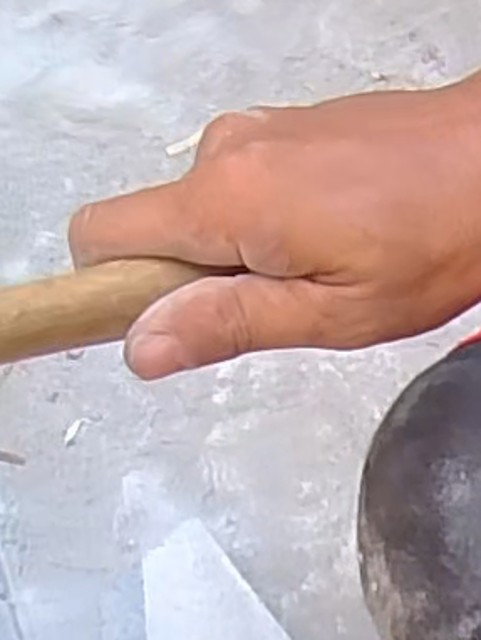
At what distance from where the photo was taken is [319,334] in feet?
0.884

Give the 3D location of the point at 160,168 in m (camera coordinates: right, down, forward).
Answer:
(-0.062, -0.119, 0.755)

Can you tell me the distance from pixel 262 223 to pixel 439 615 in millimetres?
105

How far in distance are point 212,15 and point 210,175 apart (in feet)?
1.923

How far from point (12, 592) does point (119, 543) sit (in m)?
0.068

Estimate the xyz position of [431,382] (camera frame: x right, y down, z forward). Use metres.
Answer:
(0.051, 0.016, 0.262)

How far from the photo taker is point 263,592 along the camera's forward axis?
23.93 inches

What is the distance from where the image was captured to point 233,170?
26.3cm

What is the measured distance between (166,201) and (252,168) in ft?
0.085

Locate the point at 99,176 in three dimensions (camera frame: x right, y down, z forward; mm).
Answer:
(-107, -111, 748)

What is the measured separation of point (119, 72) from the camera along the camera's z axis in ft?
2.584

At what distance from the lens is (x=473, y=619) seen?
219mm

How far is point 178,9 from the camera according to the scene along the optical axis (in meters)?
0.810

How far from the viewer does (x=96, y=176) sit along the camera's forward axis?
74.9 centimetres

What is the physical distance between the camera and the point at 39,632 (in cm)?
60.4

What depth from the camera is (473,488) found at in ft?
0.755
